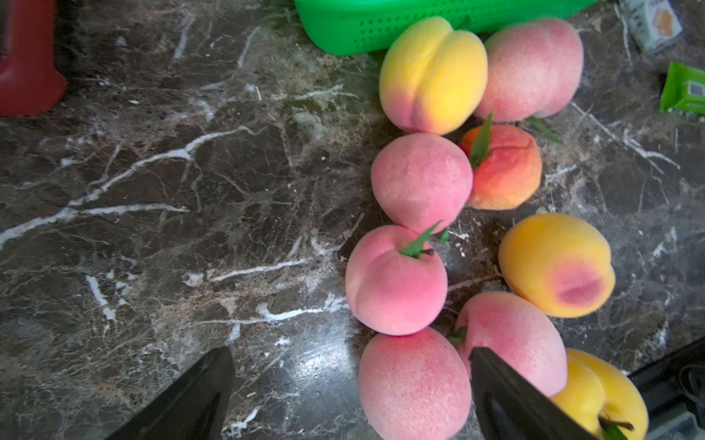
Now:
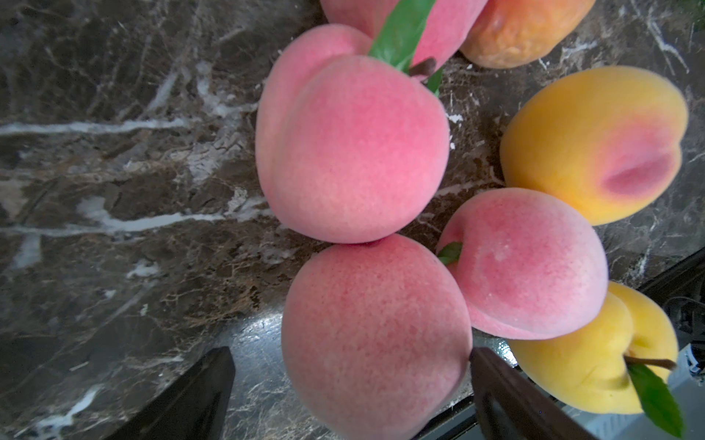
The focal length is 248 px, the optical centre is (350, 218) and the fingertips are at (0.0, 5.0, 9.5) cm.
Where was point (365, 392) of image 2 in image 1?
[406, 419]
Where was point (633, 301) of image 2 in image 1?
[605, 374]
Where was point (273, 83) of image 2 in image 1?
[356, 259]
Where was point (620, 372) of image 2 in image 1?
[594, 430]
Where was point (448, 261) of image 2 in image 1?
[458, 341]
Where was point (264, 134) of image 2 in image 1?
[351, 281]
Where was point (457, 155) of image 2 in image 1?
[467, 260]
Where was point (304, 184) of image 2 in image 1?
[373, 313]
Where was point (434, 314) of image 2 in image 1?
[441, 379]
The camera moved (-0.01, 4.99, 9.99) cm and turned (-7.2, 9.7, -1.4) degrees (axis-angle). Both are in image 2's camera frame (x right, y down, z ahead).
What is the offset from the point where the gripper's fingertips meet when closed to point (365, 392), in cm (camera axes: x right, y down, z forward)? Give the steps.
Same point in image 1: (406, 419)
Lens distortion: small, but non-square pixels can throw off triangulation
Estimated depth ≈ 8.0 cm
Right of the camera ≈ 0.5 cm
Down from the camera ≈ 5.3 cm
From the fingertips = (right, down, depth) − fingertips = (0.5, 5.3, 8.0) − (0.0, 5.0, 9.5) = (0.5, 0.3, -1.5) cm
Is that point where the fingertips would close? yes
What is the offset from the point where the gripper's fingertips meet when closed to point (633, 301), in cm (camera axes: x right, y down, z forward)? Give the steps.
Same point in image 1: (605, 374)
Lens distortion: small
With the camera's turn undone = (605, 374) rotated by (7.2, -9.7, 1.4) degrees = (516, 321)
Disparity in x = 516 − 633 = -117 px
Pixels from centre = 516 − 350 = 166 px
Depth = (focal length × move right − pixels from centre × move ahead) / disparity = (248 × (-0.01) − 166 × 9.99) / (-117) = (-2.48 − 1658.34) / (-117) = -1660.82 / (-117) = 14.2 cm
Right of the camera ≈ 16.3 cm
Down from the camera ≈ 4.4 cm
From the fingertips = (right, down, depth) − fingertips = (16.3, 4.4, 14.2) − (0.0, 5.0, 9.5) = (16.3, -0.6, 4.7) cm
Is that point where the fingertips would close? no
